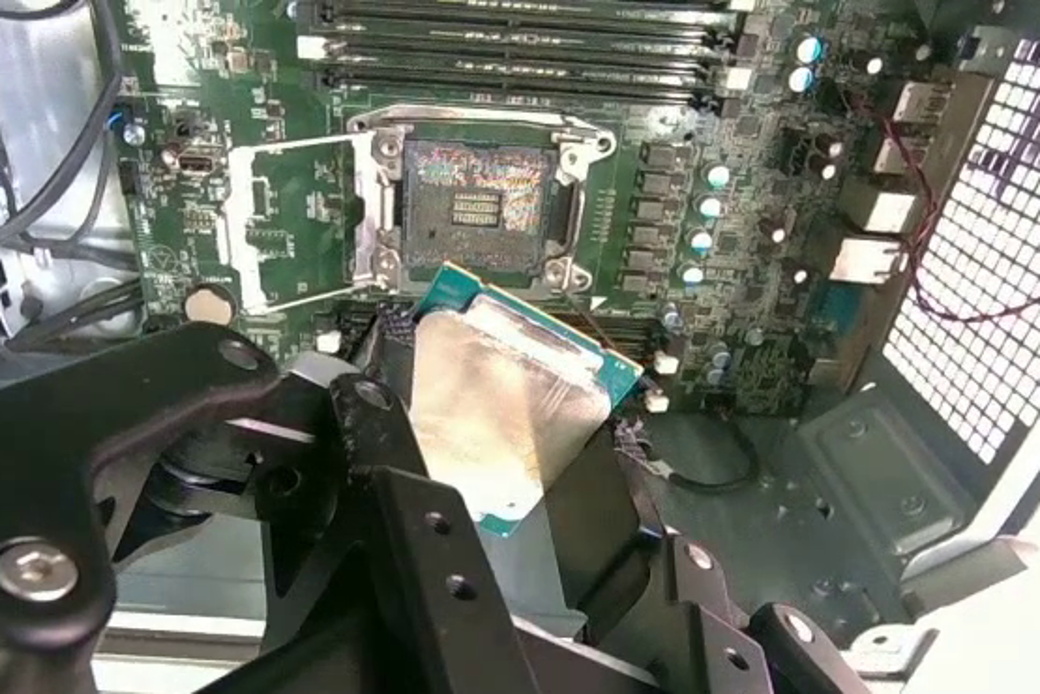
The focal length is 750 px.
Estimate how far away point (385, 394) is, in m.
0.117
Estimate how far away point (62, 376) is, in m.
0.083
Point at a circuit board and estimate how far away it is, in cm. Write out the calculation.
Location: (639, 167)
Endpoints: (130, 208), (844, 208)
Size in pixels = 844 - 130 = 714 px
Physical size ≈ 28.8 cm
Depth = focal length * physical size / size in pixels = 750 * 28.8 / 714 = 30.3 cm
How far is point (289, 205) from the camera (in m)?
0.301
